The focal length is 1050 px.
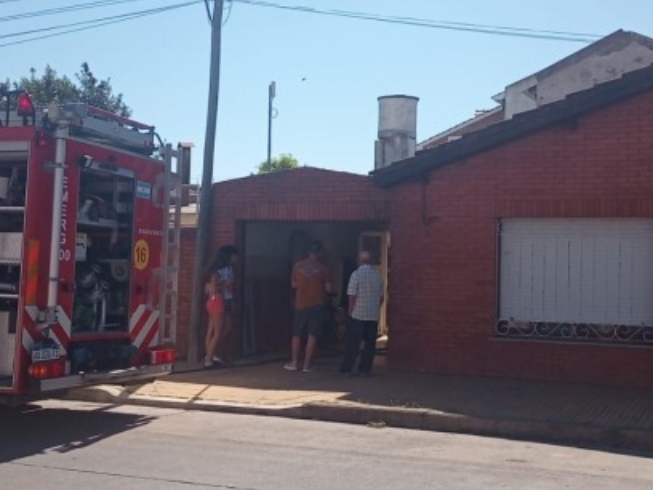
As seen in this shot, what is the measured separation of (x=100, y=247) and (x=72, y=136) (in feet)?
4.26

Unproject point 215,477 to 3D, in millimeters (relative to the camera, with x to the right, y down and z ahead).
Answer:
(-866, 1813, 8252)

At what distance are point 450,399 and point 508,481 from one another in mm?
3563

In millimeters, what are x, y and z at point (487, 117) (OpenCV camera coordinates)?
(4915, -3888, 32117)

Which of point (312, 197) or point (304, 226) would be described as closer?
point (312, 197)

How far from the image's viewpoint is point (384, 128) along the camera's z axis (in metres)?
21.2

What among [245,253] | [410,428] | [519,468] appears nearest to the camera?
[519,468]

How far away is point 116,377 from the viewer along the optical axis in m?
10.7

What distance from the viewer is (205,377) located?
46.5 ft

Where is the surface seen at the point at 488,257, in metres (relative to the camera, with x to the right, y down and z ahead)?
(2.11, 0.16, 13.68)

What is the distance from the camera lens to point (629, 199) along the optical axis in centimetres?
1287

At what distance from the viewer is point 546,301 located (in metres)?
13.4

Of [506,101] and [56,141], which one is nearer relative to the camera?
[56,141]

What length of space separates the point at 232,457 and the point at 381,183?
6.12 m

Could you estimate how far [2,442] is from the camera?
32.2 ft

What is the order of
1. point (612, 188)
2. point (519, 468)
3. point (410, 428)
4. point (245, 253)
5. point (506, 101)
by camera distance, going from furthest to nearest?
point (506, 101) > point (245, 253) > point (612, 188) > point (410, 428) > point (519, 468)

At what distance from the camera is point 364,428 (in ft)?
36.1

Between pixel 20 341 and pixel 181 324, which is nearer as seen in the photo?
pixel 20 341

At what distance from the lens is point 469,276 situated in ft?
45.3

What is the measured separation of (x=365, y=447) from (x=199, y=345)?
6.27 m

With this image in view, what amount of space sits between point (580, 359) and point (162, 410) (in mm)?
5149

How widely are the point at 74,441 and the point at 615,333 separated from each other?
265 inches

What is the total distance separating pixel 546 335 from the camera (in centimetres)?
1342
